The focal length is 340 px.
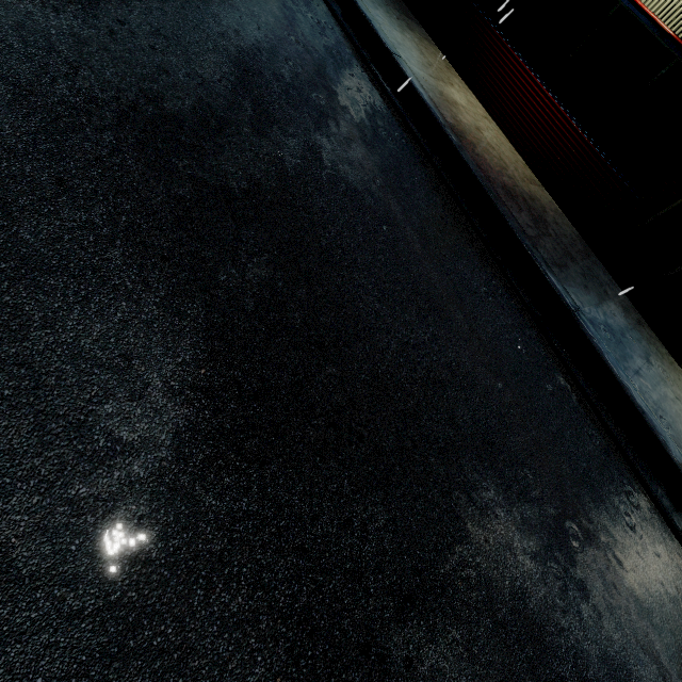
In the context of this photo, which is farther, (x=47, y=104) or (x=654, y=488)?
(x=654, y=488)

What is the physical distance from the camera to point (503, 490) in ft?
8.46

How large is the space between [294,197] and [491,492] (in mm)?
2833

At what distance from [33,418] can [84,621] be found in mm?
784

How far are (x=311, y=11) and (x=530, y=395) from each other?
21.5 feet

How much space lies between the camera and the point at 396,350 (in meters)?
2.71

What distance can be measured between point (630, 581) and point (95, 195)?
487 centimetres

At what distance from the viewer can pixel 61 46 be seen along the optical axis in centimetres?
240

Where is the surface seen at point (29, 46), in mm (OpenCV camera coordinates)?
(-2064, -1951, 2258)

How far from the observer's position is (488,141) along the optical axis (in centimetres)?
620

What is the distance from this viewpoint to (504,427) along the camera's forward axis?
9.66 feet

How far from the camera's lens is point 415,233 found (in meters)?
3.74

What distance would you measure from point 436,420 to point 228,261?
187 cm

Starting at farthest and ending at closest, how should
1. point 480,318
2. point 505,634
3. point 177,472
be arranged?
point 480,318
point 505,634
point 177,472

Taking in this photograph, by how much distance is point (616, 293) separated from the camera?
579 cm

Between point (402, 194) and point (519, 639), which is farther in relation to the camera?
point (402, 194)

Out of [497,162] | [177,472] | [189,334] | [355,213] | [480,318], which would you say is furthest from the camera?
[497,162]

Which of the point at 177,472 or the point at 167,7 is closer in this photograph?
the point at 177,472

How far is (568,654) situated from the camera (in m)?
2.18

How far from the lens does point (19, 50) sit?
2203 millimetres

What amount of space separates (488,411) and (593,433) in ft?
5.53

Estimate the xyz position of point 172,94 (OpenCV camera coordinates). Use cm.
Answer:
(-137, -200, 276)

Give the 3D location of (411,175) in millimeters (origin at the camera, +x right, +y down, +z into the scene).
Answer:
(920, -2151, 4426)
